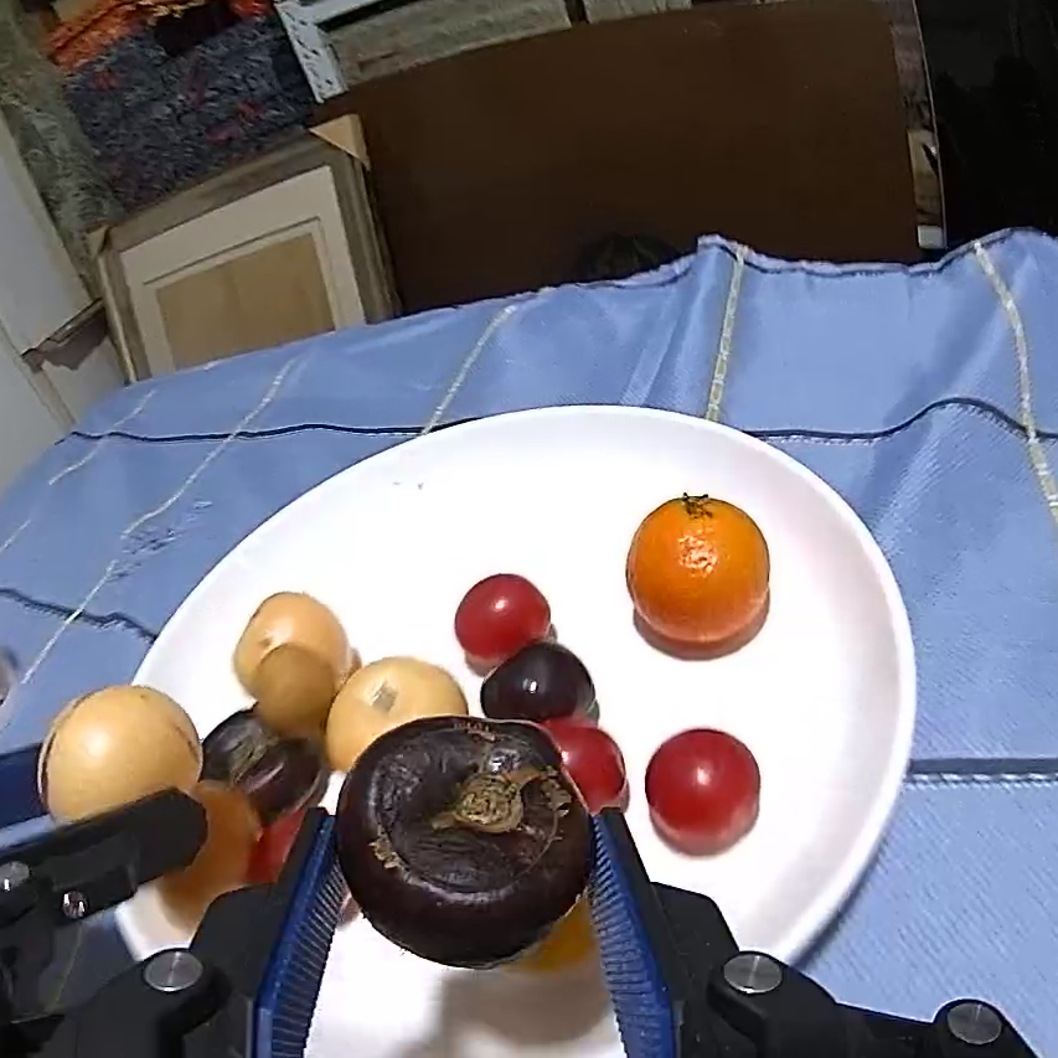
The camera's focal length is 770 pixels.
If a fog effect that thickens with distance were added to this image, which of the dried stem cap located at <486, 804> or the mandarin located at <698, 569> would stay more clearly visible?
the dried stem cap
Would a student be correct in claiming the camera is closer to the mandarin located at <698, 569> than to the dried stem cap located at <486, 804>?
no
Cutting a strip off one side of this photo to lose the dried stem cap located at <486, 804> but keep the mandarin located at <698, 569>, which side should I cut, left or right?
left
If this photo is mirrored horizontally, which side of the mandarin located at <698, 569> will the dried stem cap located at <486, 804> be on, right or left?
right
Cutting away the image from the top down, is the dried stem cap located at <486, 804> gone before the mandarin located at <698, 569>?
no
